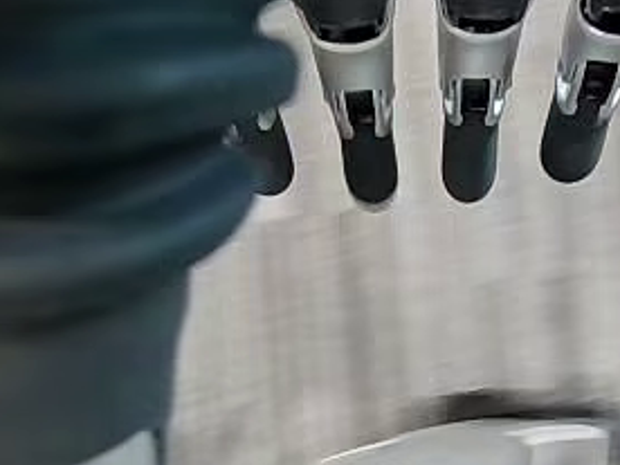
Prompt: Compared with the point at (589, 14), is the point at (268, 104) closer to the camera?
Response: yes

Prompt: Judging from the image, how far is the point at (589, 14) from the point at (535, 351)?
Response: 0.508 m

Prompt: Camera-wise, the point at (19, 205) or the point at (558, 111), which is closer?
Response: the point at (19, 205)

